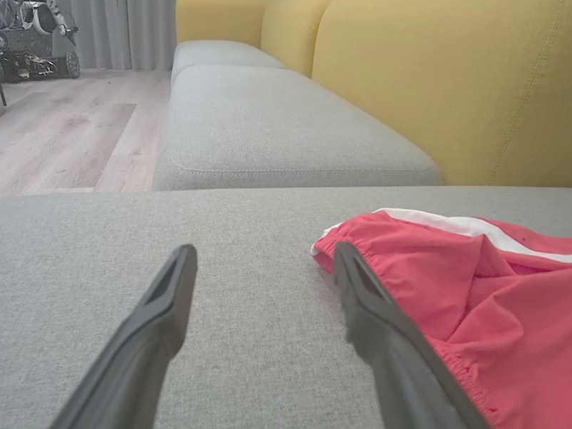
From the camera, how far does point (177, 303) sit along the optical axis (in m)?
0.081

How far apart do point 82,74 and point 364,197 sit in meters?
3.348

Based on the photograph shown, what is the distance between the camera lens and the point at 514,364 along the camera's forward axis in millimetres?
212

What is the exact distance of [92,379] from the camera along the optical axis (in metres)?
0.063

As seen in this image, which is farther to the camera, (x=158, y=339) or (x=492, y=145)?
(x=492, y=145)

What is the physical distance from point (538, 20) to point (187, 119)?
2.185 ft

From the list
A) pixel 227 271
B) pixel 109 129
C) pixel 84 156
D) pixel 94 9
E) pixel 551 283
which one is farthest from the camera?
pixel 94 9

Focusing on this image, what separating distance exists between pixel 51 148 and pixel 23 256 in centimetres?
142.7

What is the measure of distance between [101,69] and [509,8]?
350.8 cm

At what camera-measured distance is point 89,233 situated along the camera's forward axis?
0.324 metres

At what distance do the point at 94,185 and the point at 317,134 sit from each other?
34.62 inches

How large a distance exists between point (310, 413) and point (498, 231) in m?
0.220

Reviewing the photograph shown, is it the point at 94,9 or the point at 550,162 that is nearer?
the point at 550,162

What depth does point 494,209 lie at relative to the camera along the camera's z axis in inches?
17.22

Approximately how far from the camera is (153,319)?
74mm

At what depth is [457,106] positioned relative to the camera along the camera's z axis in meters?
0.726

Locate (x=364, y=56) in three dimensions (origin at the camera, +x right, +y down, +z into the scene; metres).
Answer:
(0.243, -0.488, 1.095)

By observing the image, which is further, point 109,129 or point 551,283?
point 109,129

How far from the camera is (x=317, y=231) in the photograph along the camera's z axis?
353 mm

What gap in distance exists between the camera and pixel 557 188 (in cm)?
58.5

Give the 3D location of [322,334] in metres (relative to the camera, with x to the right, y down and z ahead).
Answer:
(0.025, 0.083, 0.239)

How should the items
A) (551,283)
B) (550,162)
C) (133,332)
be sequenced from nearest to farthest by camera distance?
(133,332), (551,283), (550,162)

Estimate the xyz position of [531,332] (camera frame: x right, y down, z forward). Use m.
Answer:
(0.155, 0.075, 0.223)
